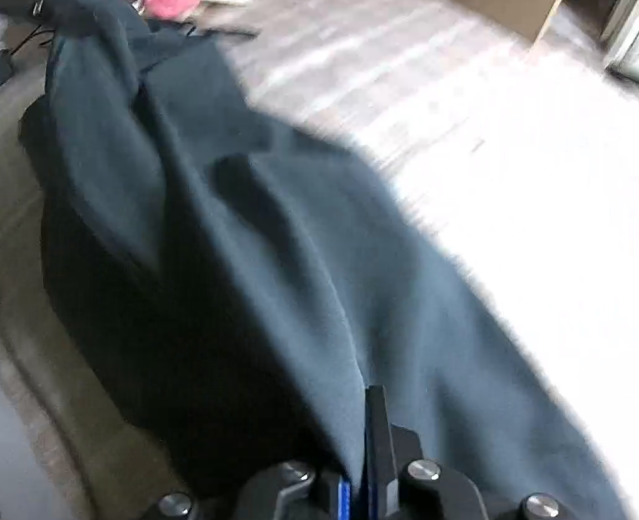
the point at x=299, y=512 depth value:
6.7 centimetres
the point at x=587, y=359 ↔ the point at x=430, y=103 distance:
21.3 centimetres
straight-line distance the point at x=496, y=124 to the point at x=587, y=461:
24.1 centimetres
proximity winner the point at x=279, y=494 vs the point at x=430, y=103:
The point at x=279, y=494
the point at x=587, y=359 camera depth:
18.2 centimetres
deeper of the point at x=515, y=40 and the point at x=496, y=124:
The point at x=515, y=40
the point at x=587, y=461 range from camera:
13.3 centimetres
